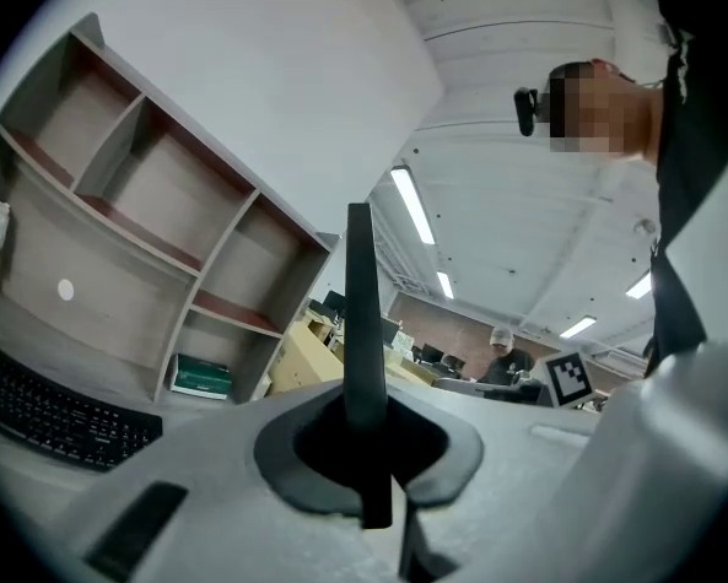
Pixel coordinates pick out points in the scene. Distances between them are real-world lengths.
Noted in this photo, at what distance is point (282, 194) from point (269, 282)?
26.9 centimetres

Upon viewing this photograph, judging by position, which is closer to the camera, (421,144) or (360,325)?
(360,325)

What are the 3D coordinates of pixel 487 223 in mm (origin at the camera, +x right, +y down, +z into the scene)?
(1566, -849, 2011)

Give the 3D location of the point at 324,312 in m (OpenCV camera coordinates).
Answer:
(-0.680, 0.363, 3.157)

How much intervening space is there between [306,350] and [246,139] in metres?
1.009

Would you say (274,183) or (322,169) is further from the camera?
(322,169)

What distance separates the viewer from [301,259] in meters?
0.572

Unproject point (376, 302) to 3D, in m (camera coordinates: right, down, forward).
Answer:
(0.006, 0.005, 0.091)

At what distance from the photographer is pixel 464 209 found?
2.021 meters

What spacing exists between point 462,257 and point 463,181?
1.559 meters

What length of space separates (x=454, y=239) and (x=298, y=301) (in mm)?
2831

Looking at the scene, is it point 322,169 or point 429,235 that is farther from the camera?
point 429,235

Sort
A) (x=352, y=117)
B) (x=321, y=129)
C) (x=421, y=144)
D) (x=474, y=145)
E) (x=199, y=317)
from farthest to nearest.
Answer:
(x=421, y=144) > (x=474, y=145) > (x=352, y=117) > (x=321, y=129) > (x=199, y=317)

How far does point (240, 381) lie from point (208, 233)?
1.477 feet

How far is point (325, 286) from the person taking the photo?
13.473ft

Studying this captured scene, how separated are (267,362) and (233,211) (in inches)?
15.89

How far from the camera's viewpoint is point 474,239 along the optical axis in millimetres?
2422

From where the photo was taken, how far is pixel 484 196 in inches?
66.85

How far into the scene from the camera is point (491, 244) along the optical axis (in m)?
2.296

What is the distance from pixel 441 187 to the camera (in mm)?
1915

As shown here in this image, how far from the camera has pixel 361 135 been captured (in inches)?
23.22

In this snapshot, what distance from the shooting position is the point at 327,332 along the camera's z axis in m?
2.817

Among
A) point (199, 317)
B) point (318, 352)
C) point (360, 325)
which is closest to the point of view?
point (360, 325)
